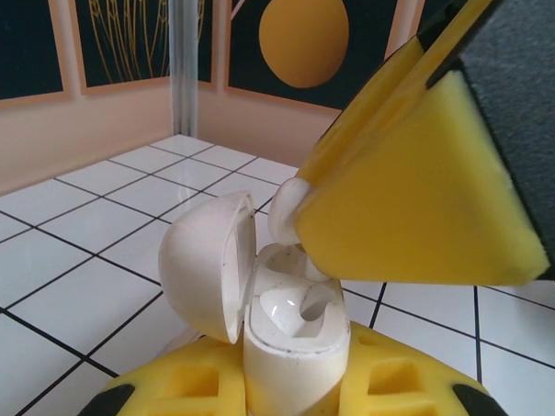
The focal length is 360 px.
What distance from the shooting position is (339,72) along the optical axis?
2.195 ft

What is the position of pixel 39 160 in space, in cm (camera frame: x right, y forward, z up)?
(-37.1, 56.6, 7.5)

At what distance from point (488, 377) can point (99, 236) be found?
43.4 cm

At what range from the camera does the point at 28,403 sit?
0.253 m

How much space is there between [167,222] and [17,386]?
247mm

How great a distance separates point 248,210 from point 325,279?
2.5cm

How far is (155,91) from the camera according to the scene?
75.3 cm

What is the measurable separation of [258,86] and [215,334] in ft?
2.400

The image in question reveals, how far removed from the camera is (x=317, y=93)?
2.298ft

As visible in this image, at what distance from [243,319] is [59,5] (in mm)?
636

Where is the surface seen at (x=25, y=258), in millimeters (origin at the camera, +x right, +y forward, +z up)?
(-270, 386, -54)

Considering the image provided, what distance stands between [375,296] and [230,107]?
54.6 centimetres

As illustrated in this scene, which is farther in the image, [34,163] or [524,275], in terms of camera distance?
[34,163]

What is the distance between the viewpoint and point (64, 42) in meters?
0.552

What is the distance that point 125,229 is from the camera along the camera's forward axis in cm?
45.6

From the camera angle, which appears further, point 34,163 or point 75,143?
point 75,143

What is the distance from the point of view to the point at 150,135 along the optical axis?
0.773 meters

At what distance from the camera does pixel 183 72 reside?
0.780 meters

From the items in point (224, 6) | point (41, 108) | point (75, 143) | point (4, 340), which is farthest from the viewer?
point (224, 6)

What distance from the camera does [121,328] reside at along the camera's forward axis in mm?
320

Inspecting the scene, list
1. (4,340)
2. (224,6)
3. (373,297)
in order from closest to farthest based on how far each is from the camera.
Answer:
(4,340), (373,297), (224,6)

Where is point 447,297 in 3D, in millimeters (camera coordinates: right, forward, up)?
(194, 408, -101)
